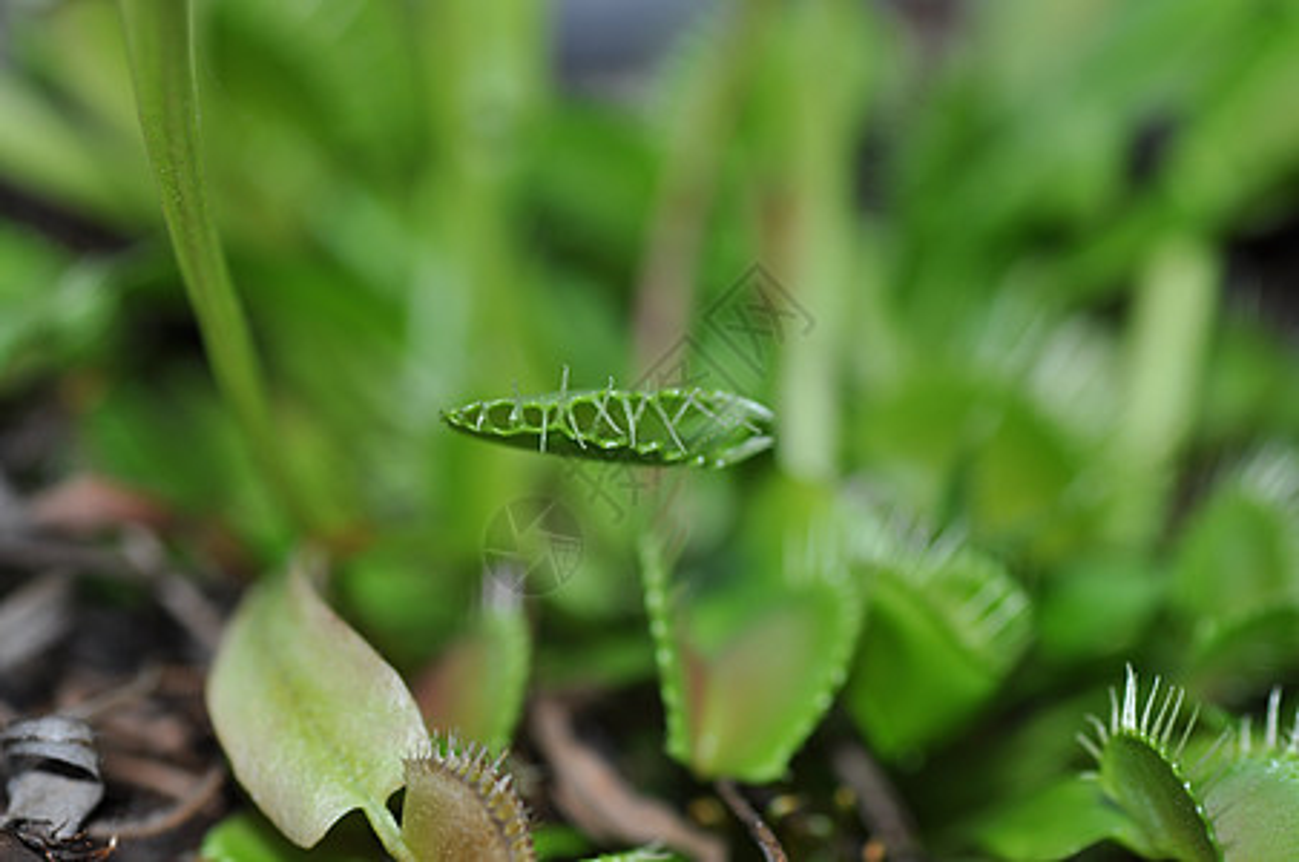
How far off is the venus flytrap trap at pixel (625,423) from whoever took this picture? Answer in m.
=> 0.123 metres
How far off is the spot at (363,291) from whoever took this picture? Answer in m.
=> 0.179 metres
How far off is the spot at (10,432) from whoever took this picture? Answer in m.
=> 0.167 metres
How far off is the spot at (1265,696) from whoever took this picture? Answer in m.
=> 0.147 metres
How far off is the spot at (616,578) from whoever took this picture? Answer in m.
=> 0.163 metres
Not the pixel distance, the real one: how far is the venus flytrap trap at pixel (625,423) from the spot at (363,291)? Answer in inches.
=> 2.4 inches
